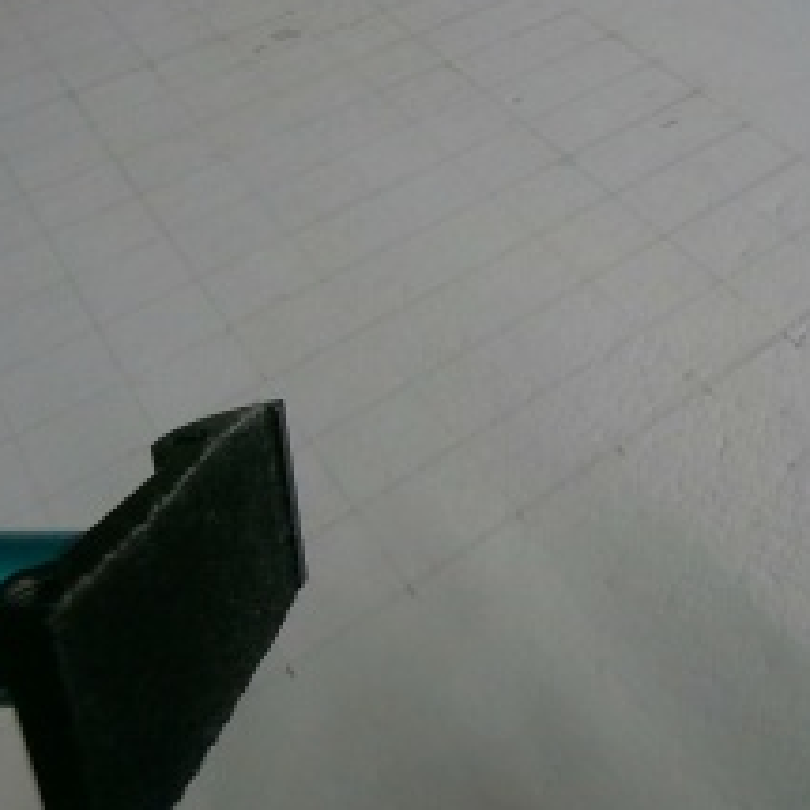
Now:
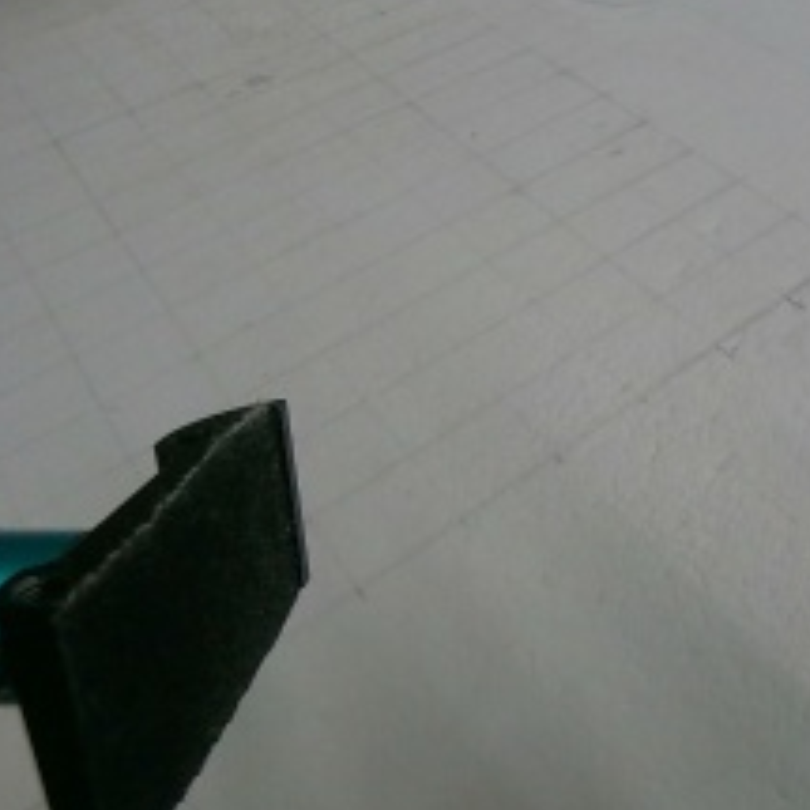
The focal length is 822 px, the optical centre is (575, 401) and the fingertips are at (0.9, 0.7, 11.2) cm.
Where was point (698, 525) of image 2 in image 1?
[771, 526]
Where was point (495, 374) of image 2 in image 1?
[549, 358]
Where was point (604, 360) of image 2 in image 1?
[664, 346]
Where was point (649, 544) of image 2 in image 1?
[720, 545]
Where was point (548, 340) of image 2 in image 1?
[604, 323]
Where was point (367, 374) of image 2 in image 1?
[412, 354]
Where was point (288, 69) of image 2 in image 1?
[317, 24]
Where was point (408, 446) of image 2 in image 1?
[458, 433]
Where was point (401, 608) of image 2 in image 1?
[453, 606]
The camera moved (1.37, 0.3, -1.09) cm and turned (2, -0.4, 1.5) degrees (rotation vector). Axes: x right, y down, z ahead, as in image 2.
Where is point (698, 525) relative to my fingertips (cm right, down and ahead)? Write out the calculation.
In image 1: (771, 526)
Lens distortion: small
Corrected for the turn = (771, 526) rotated by (-2, 0.4, -1.5) degrees = (782, 550)
Shift in x = 782 − 698 = 84 px
Pixels from centre = 782 − 575 = 207 px
Depth = (focal length × move right − pixels from centre × move ahead) ÷ shift = (822 × 1.37 − 207 × (-1.09)) ÷ 84 = (1126.14 − (-225.63)) ÷ 84 = 1351.77 ÷ 84 = 16.1 cm
Right of the camera = (x − centre x) × depth ÷ focal length = (698 − 575) × 16.1 ÷ 822 = 2.4 cm
Down from the camera = (y − centre y) × depth ÷ focal length = (525 − 401) × 16.1 ÷ 822 = 2.4 cm
Offset = (right, down, depth) − fingertips = (2.4, 2.4, 16.1) − (0.9, 0.7, 11.2) = (1.5, 1.7, 4.9) cm
Would closing now pinch that exact spot? no
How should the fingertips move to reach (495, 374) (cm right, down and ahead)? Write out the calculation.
In image 1: (549, 358)
Lens distortion: small
Corrected for the turn = (549, 358) rotated by (-2, 0.4, -1.5) degrees = (554, 387)
Shift in x = 554 − 495 = 59 px
Pixels from centre = 554 − 575 = -21 px
Depth = (focal length × move right − pixels from centre × move ahead) ÷ shift = (822 × 1.37 − (-21) × (-1.09)) ÷ 59 = (1126.14 − 22.89) ÷ 59 = 1103.25 ÷ 59 = 18.7 cm
Right of the camera = (x − centre x) × depth ÷ focal length = (495 − 575) × 18.7 ÷ 822 = -1.8 cm
Down from the camera = (y − centre y) × depth ÷ focal length = (374 − 401) × 18.7 ÷ 822 = -0.6 cm
Offset = (right, down, depth) − fingertips = (-1.8, -0.6, 18.7) − (0.9, 0.7, 11.2) = (-2.7, -1.3, 7.5) cm
Would closing now pinch that exact spot? no
